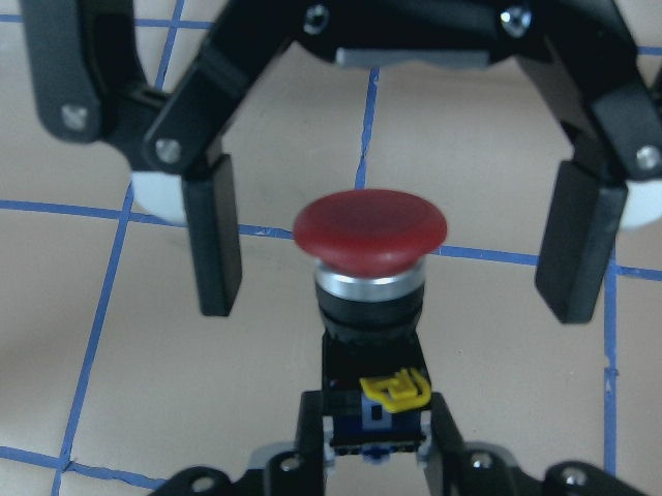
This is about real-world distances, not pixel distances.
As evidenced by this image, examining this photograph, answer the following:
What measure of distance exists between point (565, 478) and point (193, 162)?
0.107 meters

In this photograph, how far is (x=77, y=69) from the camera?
9.7 cm

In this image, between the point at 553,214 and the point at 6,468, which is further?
the point at 6,468

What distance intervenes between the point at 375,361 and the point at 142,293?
15.63 inches

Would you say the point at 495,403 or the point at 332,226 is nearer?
the point at 332,226

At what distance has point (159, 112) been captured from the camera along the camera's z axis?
0.347 feet

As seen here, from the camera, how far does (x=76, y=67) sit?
0.097 metres

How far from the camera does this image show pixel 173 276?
47.6 cm

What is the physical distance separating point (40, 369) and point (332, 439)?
0.441 metres

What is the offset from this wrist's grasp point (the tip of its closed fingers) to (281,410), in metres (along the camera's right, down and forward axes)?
(-0.061, 0.090, 0.273)

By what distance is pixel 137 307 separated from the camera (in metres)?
0.470

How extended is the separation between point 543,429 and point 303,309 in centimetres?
23.6

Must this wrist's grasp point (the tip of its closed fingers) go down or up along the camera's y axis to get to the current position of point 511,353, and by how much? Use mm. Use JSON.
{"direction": "down", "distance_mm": 38}

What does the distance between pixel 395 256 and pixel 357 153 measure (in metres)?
0.393

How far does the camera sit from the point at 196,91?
0.100 m

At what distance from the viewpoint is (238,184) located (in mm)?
496

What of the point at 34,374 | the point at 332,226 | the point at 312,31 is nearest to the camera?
the point at 312,31

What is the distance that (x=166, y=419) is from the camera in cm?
44.0

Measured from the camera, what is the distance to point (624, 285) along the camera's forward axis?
43.7cm

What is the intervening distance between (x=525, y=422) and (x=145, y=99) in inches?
16.33

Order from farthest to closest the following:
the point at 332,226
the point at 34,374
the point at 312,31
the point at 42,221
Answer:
the point at 42,221 > the point at 34,374 > the point at 332,226 > the point at 312,31

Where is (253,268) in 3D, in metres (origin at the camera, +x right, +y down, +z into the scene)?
(-0.080, 0.021, 0.471)

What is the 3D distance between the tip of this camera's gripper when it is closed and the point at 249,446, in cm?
30.6

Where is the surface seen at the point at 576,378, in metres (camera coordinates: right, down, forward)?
(0.212, 0.116, 0.420)

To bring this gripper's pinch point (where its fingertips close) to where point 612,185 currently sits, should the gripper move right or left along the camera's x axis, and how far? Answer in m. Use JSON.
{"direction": "right", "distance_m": 0.055}

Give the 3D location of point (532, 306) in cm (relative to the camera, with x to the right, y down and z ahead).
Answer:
(18.0, 5.4, 43.9)

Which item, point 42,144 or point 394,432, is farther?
point 42,144
